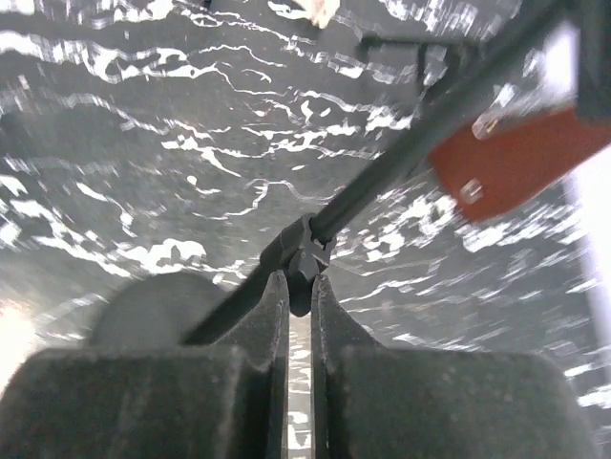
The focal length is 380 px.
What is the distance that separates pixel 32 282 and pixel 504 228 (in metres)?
0.46

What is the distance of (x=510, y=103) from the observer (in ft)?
1.63

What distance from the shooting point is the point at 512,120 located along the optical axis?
331 millimetres

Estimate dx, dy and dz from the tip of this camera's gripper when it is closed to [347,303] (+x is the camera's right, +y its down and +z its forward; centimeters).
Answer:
(3.8, 4.3, 18.5)

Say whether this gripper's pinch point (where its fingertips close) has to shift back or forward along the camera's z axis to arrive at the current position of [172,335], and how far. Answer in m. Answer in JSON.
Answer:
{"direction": "forward", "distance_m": 0.121}

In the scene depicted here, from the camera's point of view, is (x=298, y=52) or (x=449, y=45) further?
(x=298, y=52)

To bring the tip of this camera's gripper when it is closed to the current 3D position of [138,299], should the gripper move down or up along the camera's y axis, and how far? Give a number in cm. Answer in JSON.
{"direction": "down", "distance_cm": 2.8}

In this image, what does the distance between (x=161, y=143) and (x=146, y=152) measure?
0.01 meters

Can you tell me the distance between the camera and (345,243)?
346 millimetres

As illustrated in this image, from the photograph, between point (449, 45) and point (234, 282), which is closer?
point (234, 282)

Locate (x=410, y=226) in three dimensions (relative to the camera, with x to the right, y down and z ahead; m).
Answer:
(0.107, -0.007, 0.382)

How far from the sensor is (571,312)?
0.46m

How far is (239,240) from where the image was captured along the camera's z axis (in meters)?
0.31

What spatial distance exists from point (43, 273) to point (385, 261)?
27.5 cm

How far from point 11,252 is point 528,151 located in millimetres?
409

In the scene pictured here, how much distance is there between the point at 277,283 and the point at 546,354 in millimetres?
429

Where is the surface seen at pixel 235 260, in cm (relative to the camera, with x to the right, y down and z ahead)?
(-5.7, 2.2, 30.1)

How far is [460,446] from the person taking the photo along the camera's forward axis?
0.03m

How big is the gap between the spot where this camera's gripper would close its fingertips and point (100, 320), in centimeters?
17.8

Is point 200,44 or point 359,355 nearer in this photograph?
point 359,355

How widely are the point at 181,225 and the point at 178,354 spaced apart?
0.27 metres

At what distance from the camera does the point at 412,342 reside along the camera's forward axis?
353 mm

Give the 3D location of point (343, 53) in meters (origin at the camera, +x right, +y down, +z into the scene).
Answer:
(0.039, -0.191, 0.395)

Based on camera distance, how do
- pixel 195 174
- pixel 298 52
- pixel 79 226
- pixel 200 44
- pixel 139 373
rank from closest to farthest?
pixel 139 373
pixel 79 226
pixel 195 174
pixel 200 44
pixel 298 52

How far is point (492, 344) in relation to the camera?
393 mm

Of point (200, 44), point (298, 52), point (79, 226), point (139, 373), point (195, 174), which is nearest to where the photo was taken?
point (139, 373)

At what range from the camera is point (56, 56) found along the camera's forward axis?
278 millimetres
